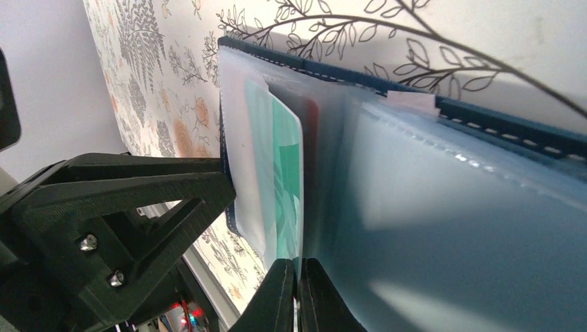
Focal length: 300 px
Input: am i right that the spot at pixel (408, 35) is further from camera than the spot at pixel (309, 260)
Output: Nope
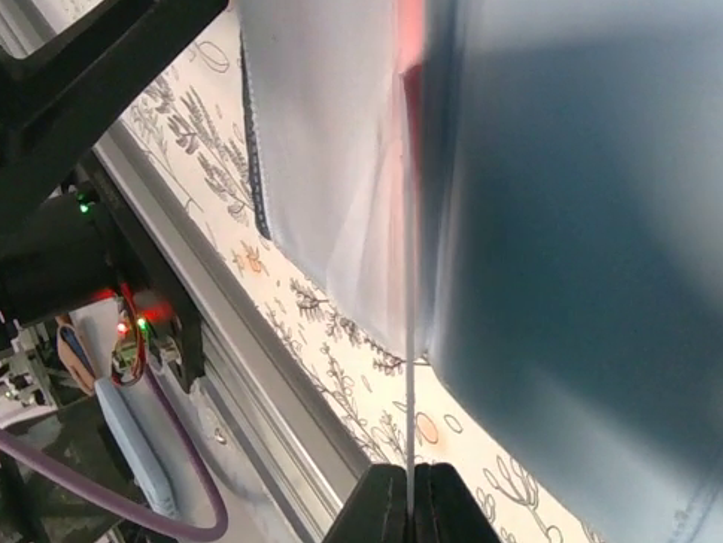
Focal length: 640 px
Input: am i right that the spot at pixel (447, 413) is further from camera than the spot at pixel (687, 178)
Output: Yep
